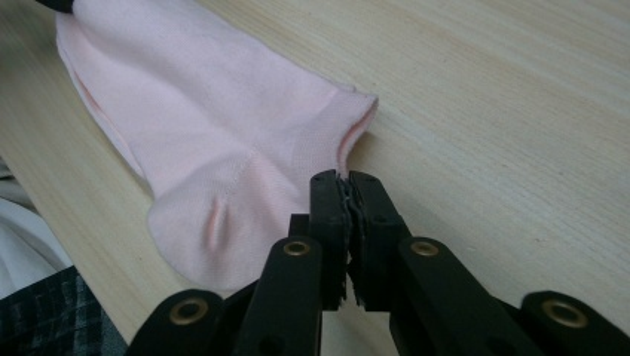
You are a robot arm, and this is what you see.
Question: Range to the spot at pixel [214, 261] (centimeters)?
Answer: 10.0 centimeters.

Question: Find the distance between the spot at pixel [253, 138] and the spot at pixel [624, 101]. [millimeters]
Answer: 140 millimeters.

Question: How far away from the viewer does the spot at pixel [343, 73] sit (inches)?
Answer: 5.8 inches.

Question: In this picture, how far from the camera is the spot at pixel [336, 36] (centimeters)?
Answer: 15.5 centimeters.

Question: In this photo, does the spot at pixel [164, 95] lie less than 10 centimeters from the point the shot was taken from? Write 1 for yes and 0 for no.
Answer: 0

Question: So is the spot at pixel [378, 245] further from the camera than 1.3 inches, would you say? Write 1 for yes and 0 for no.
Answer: 1

